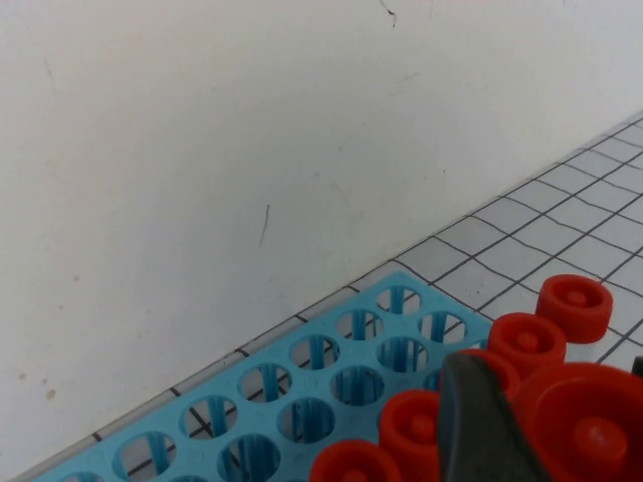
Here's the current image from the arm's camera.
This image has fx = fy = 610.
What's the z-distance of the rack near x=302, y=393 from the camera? 28.8 cm.
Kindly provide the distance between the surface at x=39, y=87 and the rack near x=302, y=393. 17.6 cm.
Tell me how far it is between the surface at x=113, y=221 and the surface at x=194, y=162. 5.1 cm.
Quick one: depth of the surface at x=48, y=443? 32.5 cm.
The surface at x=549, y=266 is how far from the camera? 45.6 cm.
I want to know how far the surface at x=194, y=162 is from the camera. 32.0 cm.
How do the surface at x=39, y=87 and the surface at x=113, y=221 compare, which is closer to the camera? The surface at x=39, y=87.
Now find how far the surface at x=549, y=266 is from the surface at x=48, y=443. 35.0 cm.
